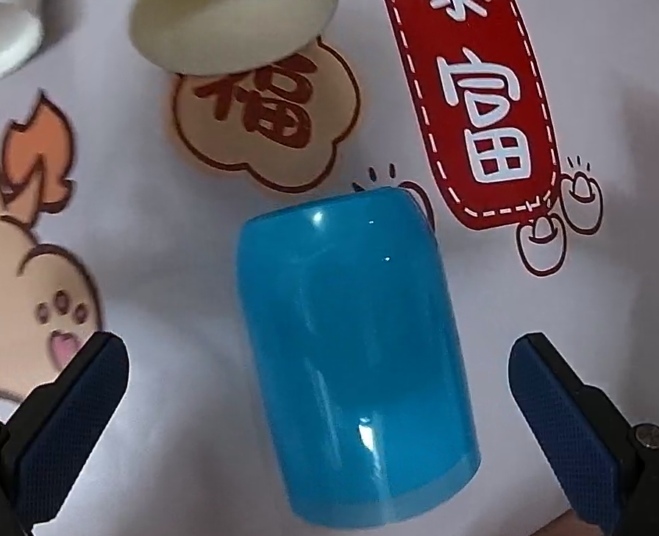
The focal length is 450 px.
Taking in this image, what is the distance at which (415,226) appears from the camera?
131 mm

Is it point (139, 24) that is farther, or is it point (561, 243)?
point (561, 243)

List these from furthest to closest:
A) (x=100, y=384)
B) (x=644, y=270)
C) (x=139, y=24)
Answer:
(x=644, y=270) > (x=139, y=24) > (x=100, y=384)

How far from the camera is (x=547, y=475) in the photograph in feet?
0.74

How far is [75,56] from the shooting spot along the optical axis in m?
0.15

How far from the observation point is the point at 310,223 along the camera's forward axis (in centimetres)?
12.3

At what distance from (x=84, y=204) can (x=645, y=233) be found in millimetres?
333

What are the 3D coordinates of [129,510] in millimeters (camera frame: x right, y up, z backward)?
(-79, -102, -153)

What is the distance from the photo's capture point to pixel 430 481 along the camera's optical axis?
0.12m

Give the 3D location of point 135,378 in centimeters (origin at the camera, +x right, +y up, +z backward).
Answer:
(-7.2, -4.3, -15.6)

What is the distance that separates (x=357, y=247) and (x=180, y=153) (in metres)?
0.09

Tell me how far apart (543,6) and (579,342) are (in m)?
0.21

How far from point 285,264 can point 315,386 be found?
35 millimetres

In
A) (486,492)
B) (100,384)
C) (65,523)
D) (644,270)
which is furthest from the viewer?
(644,270)

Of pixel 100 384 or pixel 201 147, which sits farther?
pixel 201 147

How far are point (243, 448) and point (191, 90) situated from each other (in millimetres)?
144

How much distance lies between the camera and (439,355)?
0.425 ft

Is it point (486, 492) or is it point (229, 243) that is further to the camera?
point (486, 492)

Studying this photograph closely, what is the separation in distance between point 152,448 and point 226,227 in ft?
0.30

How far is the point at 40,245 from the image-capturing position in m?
0.14

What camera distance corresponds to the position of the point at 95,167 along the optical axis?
15.1 cm

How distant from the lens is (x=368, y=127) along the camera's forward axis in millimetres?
188

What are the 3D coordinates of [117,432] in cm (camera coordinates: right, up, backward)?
(-8.0, -6.6, -15.3)
